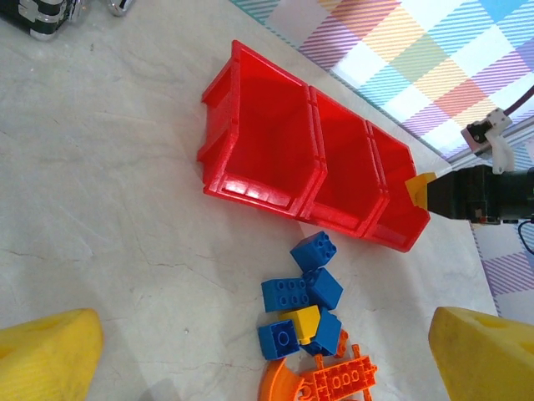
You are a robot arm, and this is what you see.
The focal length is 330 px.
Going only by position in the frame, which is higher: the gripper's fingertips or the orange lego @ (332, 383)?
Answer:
The gripper's fingertips
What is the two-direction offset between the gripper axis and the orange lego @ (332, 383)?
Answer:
Right 7.2 cm and down 24.3 cm
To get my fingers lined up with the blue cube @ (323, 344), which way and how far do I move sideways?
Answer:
Right 6.4 cm
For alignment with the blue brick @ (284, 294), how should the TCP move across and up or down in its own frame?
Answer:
Right 2.4 cm and down 17.1 cm
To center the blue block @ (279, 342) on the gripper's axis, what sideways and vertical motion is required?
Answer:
Right 1.6 cm and down 19.1 cm
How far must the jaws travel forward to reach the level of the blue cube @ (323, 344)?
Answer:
Approx. 17.3 cm
